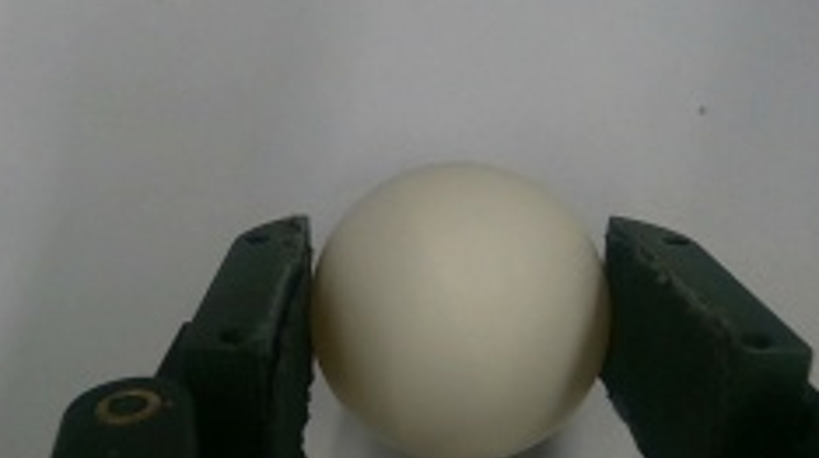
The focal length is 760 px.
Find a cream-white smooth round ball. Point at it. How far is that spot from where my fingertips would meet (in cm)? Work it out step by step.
Where the fingertips would meet: pixel (456, 281), depth ≈ 11.4 cm
Cream-white smooth round ball: pixel (460, 291), depth ≈ 7.8 cm
Forward = object depth - fingertip depth = 7.8 - 11.4 = -3.6 cm
Right of the fingertips ≈ -0.3 cm
Down from the fingertips ≈ -0.1 cm
Distance = sqrt(forward^2 + right^2 + down^2) = sqrt((-3.6)^2 + (-0.3)^2 + (-0.1)^2) = 3.6 cm
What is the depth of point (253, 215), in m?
0.137
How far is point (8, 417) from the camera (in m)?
0.132
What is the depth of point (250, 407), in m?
0.069
